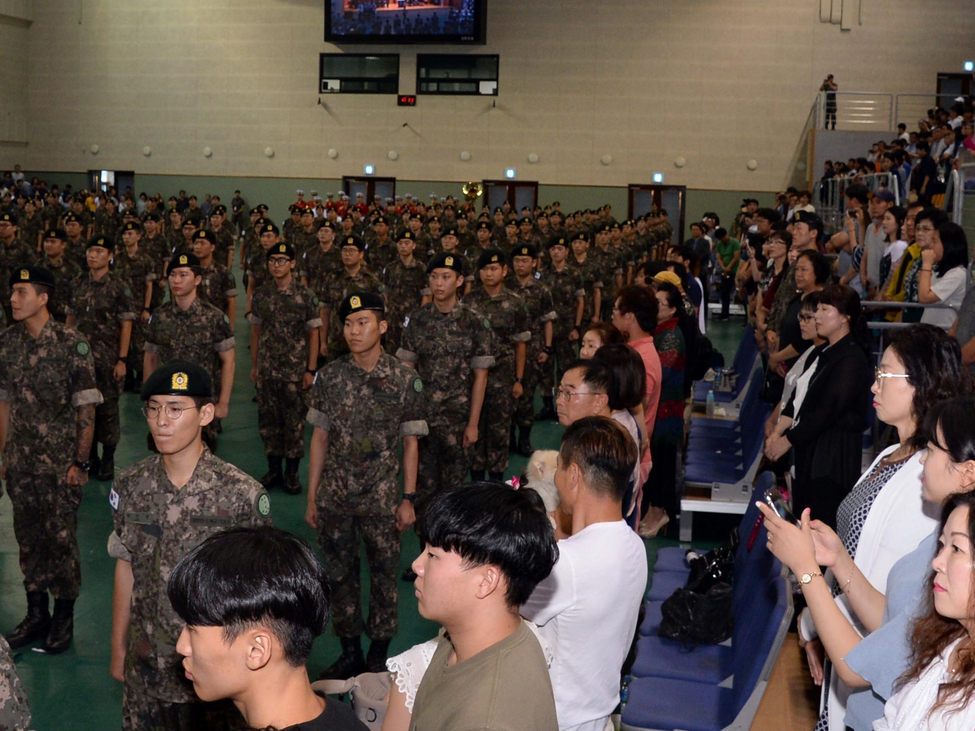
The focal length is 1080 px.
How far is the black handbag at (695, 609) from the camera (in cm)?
429.3
